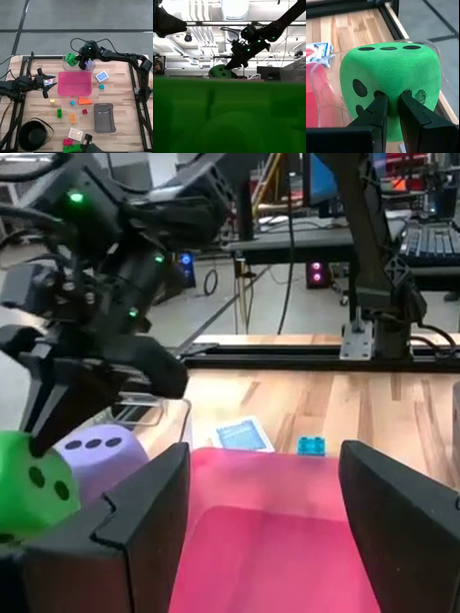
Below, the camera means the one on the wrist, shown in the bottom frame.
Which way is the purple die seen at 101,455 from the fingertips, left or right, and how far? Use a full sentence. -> The arm's lateral step to align the jaws with the purple die seen at 101,455 is 13.6 cm left.
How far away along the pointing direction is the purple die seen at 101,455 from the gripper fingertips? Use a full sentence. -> Looking down the gripper's axis, the fingertips are behind the purple die seen at 101,455 by 25.8 cm.
